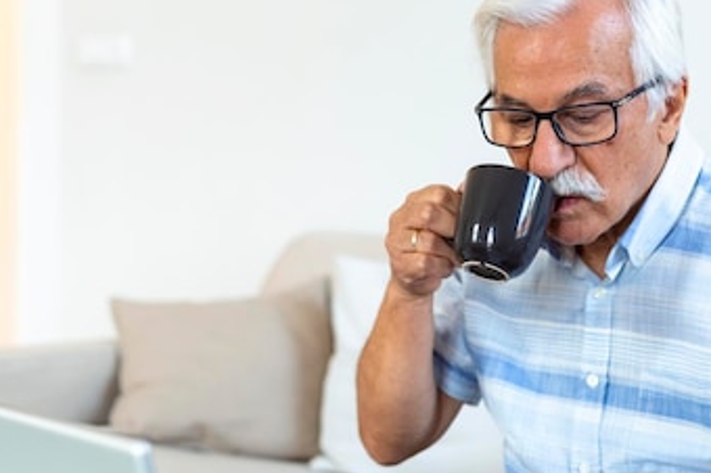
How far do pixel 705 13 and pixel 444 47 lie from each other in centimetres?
61

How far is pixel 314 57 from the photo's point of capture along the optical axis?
3156 mm

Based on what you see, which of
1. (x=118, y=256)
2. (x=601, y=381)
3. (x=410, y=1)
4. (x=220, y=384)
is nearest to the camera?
(x=601, y=381)

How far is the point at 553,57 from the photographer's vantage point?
131 centimetres

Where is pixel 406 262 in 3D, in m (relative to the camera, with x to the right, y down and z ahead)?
(0.05, 0.03, 1.38)

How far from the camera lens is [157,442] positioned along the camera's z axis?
251cm

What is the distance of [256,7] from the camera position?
10.8ft

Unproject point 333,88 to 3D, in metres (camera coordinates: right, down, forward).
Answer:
(-0.05, -0.33, 3.11)

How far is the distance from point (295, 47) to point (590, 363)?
193 centimetres

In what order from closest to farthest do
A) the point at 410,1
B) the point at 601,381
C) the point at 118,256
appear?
the point at 601,381 < the point at 410,1 < the point at 118,256

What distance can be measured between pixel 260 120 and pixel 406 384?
1886 millimetres

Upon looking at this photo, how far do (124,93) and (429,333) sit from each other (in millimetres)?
2312

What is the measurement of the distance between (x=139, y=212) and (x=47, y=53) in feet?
1.79

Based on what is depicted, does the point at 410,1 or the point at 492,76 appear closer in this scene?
the point at 492,76

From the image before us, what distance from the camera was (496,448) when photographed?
2206mm

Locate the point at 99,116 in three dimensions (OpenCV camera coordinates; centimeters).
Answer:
(-68, -32, 368)

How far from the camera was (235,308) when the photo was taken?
8.48ft

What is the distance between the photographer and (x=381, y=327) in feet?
4.83

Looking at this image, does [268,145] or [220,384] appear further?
[268,145]

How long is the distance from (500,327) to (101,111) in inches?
93.8

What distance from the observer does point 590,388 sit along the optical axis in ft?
4.52

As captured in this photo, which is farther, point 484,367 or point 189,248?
point 189,248

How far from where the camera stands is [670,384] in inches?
52.6
